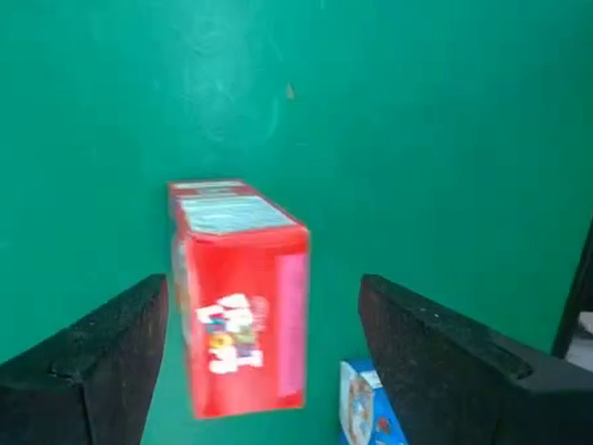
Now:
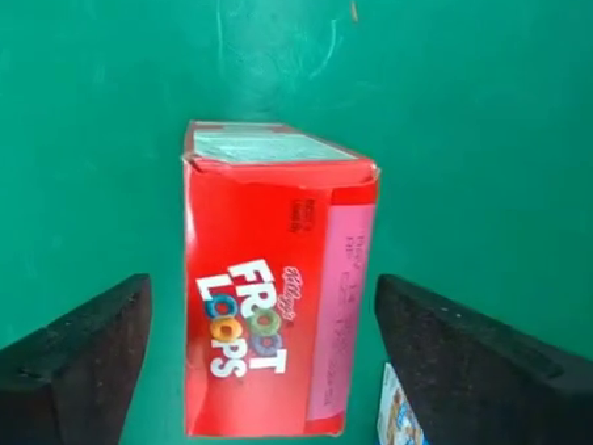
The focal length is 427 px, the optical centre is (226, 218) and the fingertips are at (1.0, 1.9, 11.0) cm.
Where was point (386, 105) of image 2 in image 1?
[320, 159]
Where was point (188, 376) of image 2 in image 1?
[193, 374]
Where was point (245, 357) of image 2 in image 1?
[234, 358]
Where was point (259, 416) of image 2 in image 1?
[245, 398]
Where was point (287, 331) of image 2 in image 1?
[261, 338]
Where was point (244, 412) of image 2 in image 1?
[235, 397]
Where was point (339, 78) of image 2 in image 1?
[282, 140]
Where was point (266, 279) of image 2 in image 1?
[244, 306]
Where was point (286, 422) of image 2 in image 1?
[265, 400]
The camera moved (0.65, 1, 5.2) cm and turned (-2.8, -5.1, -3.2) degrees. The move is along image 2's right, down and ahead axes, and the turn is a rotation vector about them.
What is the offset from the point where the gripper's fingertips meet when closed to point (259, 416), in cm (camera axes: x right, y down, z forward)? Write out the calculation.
Match in image 1: (245, 398)
Lens distortion: small
Without the rotation = (245, 398) rotated by (2.8, 5.1, 3.2) degrees = (273, 377)
Disparity in y = 377 - 416 = -39 px
Pixels from centre = 377 - 218 = 159 px
Depth = (focal length · move down - pixels from centre · move ahead) / disparity = (427 · 1 - 159 · 5.2) / (-39) = (427 - 826.8) / (-39) = -399.8 / (-39) = 10.3 cm
Right of the camera = (x - centre x) · depth / focal length = (259 - 226) · 10.3 / 427 = 0.8 cm
Down from the camera = (y - centre y) · depth / focal length = (416 - 218) · 10.3 / 427 = 4.8 cm
From the fingertips = (right, down, depth) - fingertips = (0.8, 4.8, 10.3) - (1.0, 1.9, 11.0) = (-0.2, 2.9, -0.7) cm
If I closed now, would that point be between the fingertips? no
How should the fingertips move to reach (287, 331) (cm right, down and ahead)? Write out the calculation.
Match in image 1: (261, 338)
Lens distortion: small
Without the rotation = (261, 338) rotated by (2.8, 5.1, 3.2) degrees = (293, 320)
Disparity in y = 320 - 331 = -11 px
Pixels from centre = 320 - 218 = 102 px
Depth = (focal length · move down - pixels from centre · move ahead) / disparity = (427 · 1 - 102 · 5.2) / (-11) = (427 - 530.4) / (-11) = -103.4 / (-11) = 9.4 cm
Right of the camera = (x - centre x) · depth / focal length = (287 - 226) · 9.4 / 427 = 1.3 cm
Down from the camera = (y - centre y) · depth / focal length = (331 - 218) · 9.4 / 427 = 2.5 cm
From the fingertips = (right, down, depth) - fingertips = (1.3, 2.5, 9.4) - (1.0, 1.9, 11.0) = (0.3, 0.6, -1.6) cm
If I closed now, would that point be between the fingertips? yes
